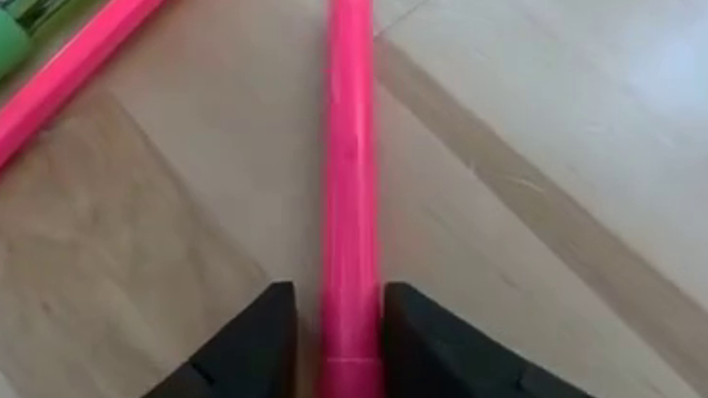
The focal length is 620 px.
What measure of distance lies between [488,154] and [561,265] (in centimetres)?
2.0

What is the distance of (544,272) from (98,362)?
0.219 ft

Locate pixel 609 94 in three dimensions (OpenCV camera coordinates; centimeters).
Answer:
(4.0, -1.6, 10.3)

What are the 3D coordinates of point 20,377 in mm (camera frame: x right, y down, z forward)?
(-49, 26, 85)

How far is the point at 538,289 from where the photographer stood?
0.308ft

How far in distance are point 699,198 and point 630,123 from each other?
0.049 ft

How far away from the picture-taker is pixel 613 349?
0.304ft

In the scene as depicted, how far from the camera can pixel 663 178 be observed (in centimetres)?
10.0

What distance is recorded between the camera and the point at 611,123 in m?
0.102

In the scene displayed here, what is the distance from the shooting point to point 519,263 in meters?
0.095

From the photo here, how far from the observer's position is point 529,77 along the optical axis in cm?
10.3

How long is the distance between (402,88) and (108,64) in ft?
0.159

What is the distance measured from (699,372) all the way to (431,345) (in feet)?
0.143

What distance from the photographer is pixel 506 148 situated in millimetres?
99

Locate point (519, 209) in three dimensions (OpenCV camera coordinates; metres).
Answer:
(0.025, 0.002, 0.097)

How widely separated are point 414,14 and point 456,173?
2.8cm

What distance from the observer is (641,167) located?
0.100 metres

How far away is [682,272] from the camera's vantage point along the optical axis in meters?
0.097
